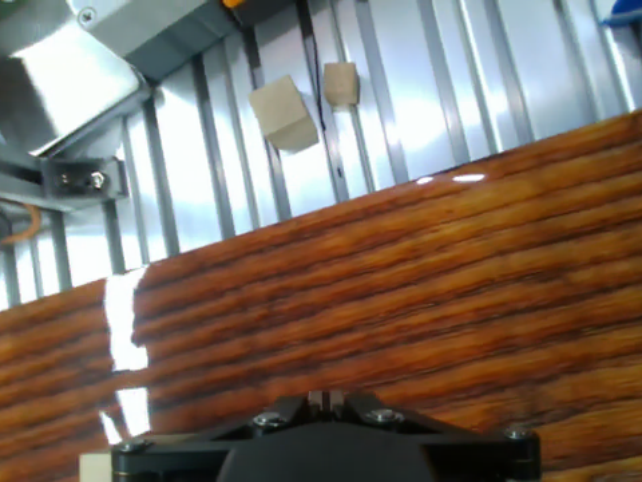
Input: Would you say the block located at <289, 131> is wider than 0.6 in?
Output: Yes.
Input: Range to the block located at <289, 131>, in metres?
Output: 0.38
